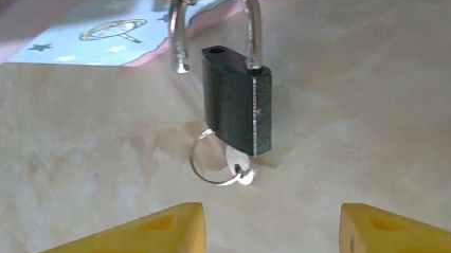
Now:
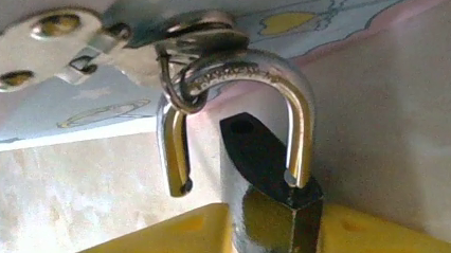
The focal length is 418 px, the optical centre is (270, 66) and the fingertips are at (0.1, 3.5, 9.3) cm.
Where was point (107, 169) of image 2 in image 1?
[92, 111]
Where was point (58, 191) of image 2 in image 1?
[37, 145]
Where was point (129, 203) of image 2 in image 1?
[115, 134]
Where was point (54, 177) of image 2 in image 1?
[33, 135]
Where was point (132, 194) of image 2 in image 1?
[118, 125]
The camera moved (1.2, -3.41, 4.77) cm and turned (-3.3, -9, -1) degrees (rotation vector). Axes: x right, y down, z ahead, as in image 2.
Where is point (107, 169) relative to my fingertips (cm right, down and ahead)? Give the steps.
In image 1: (92, 111)
Lens distortion: small
Without the rotation = (92, 111) rotated by (3.3, 9, 1) degrees = (165, 83)
Shift in y = 83 - 169 = -86 px
Pixels from centre = 83 - 66 = 17 px
Depth = (focal length * move down - pixels from centre * move ahead) / shift = (418 * (-3.41) - 17 * 4.77) / (-86) = (-1425.38 - 81.09) / (-86) = -1506.47 / (-86) = 17.5 cm
Right of the camera = (x - centre x) * depth / focal length = (107 - 270) * 17.5 / 418 = -6.8 cm
Down from the camera = (y - centre y) * depth / focal length = (169 - 66) * 17.5 / 418 = 4.3 cm
From the fingertips = (right, down, depth) - fingertips = (-6.8, 4.3, 17.5) - (0.1, 3.5, 9.3) = (-6.9, 0.8, 8.2) cm
Between the fingers? no
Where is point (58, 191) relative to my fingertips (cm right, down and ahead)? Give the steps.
In image 1: (37, 145)
Lens distortion: small
Without the rotation = (37, 145) rotated by (3.3, 9, 1) degrees = (117, 112)
Shift in y = 112 - 191 = -79 px
Pixels from centre = 112 - 66 = 46 px
Depth = (focal length * move down - pixels from centre * move ahead) / shift = (418 * (-3.41) - 46 * 4.77) / (-79) = (-1425.38 - 219.42) / (-79) = -1644.8 / (-79) = 20.8 cm
Right of the camera = (x - centre x) * depth / focal length = (58 - 270) * 20.8 / 418 = -10.5 cm
Down from the camera = (y - centre y) * depth / focal length = (191 - 66) * 20.8 / 418 = 6.2 cm
From the fingertips = (right, down, depth) - fingertips = (-10.5, 6.2, 20.8) - (0.1, 3.5, 9.3) = (-10.6, 2.7, 11.5) cm
Between the fingers? no
